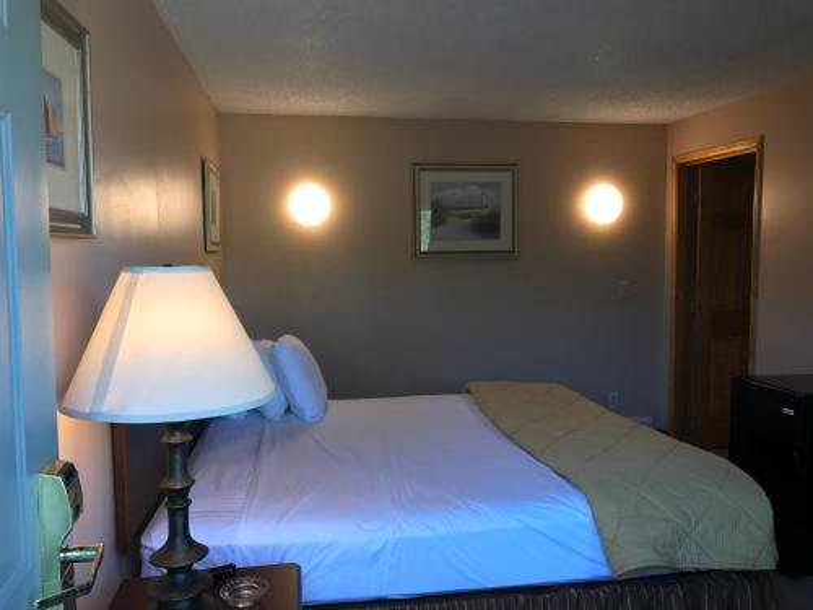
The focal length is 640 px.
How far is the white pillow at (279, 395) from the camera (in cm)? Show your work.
Opposite edges: (269, 340), (273, 419)
Real size ~ 35.1 cm
Apparent size = sqrt((273 - 269)**2 + (419 - 340)**2) = 79 px
Depth = focal length * real size / apparent size = 640 * 35.1 / 79 = 284.4 cm
